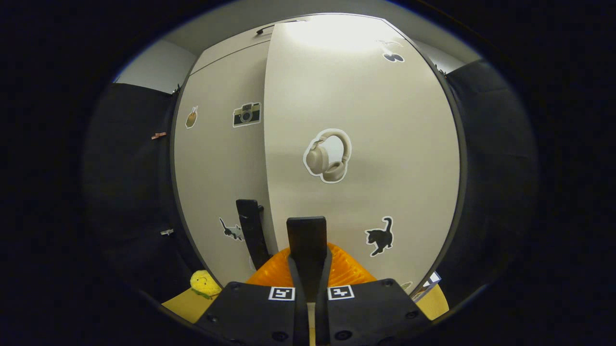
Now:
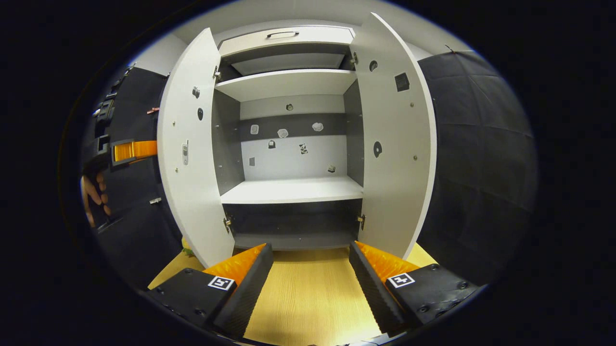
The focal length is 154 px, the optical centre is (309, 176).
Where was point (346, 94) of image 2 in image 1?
hidden
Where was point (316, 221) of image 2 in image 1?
hidden
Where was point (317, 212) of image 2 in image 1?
hidden
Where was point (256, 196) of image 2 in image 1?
hidden
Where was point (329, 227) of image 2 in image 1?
hidden
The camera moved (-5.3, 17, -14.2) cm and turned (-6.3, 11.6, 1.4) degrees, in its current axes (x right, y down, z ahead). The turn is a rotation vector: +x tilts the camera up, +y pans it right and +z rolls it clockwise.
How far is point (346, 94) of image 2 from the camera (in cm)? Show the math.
Match in image 1: hidden, so can't triangulate
Depth by eye ≈ 55.6 cm
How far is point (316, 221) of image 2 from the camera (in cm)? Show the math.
Match in image 1: hidden, so can't triangulate
Depth by eye ≈ 62.8 cm
